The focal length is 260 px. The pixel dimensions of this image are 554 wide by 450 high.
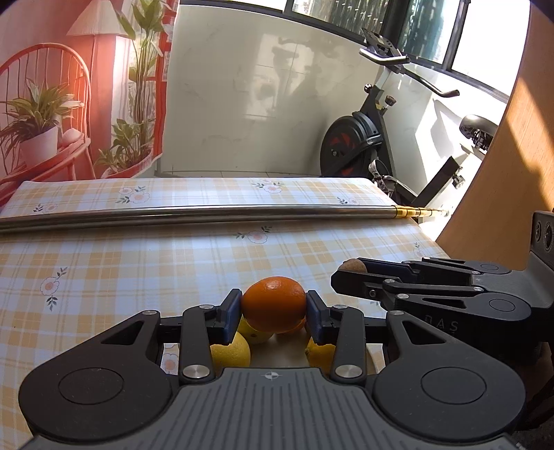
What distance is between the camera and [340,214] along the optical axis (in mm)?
479

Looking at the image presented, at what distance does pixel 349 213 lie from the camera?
19.09 inches

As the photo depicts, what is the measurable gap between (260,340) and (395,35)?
1.982 meters

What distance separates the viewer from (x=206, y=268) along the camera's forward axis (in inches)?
13.20

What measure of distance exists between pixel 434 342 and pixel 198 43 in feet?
4.662

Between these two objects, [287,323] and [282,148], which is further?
[282,148]

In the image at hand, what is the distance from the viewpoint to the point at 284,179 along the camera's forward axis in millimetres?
596

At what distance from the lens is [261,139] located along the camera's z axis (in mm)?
1494

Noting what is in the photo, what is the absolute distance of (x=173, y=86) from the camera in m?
1.102

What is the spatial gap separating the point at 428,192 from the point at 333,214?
0.645m

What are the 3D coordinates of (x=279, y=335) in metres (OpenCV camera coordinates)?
(0.007, 0.115, 0.279)

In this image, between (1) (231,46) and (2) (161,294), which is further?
(1) (231,46)

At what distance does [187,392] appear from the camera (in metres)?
0.049

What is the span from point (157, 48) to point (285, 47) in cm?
70.2

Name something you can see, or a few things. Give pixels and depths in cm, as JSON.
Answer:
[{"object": "orange", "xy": [273, 304], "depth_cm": 13.6}]

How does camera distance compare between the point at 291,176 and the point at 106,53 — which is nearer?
the point at 106,53

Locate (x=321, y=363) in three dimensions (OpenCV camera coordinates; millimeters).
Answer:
(47, 124, 224)

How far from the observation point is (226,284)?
0.322m
